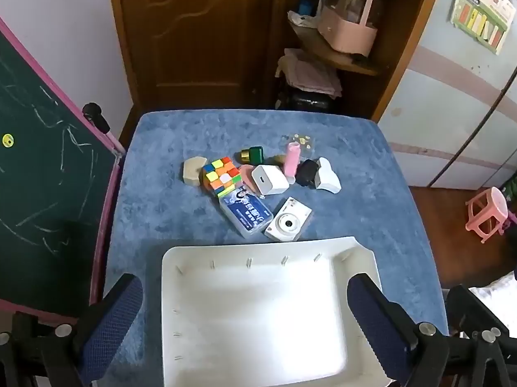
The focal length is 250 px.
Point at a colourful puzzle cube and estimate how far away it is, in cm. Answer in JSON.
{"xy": [222, 177], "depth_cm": 44.2}
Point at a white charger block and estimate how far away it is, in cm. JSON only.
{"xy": [270, 179], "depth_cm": 45.5}
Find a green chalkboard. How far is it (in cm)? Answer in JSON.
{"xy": [25, 219], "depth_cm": 35.6}
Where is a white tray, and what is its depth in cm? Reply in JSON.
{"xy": [263, 336], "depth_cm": 35.8}
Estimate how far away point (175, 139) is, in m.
0.554
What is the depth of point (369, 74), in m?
0.852
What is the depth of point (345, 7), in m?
0.677
